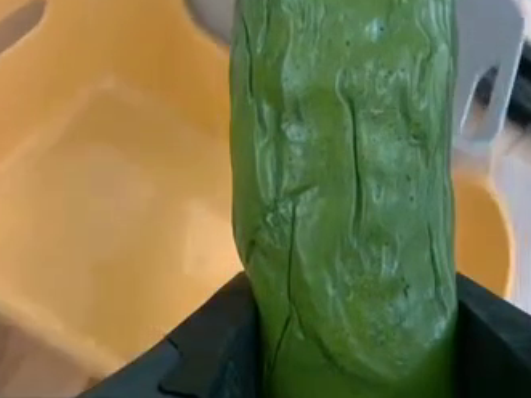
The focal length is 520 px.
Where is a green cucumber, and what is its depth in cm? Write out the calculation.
Pixel: (345, 36)
Edges: (235, 205), (452, 201)
Span in pixels = √((452 − 235)² + (205 − 201)²) = 217 px
True span ≈ 3.7 cm
Distance from the camera = focal length × true span / span in pixels = 520 × 3.7 / 217 = 8.9 cm
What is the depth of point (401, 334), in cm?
8.3
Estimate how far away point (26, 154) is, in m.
0.210
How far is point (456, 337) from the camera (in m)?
0.088
